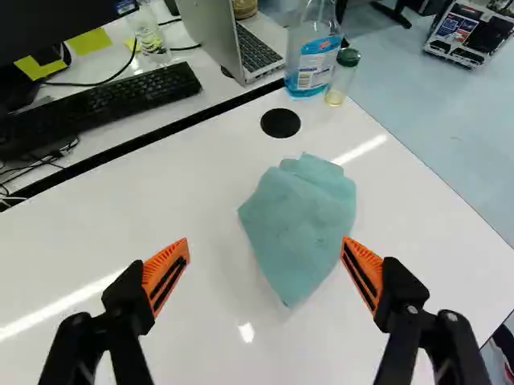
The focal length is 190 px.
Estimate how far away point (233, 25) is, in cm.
34.7
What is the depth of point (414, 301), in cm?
10.3
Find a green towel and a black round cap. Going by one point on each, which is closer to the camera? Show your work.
Green towel: at (299, 217), depth ~ 27.8 cm
Black round cap: at (280, 122), depth ~ 42.9 cm
Compare the depths: 27.8 < 42.9
Closer to the camera: green towel
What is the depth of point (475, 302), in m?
0.28
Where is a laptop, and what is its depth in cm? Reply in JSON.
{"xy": [234, 41], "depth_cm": 37.7}
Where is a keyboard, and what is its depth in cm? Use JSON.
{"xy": [100, 105], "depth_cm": 40.6}
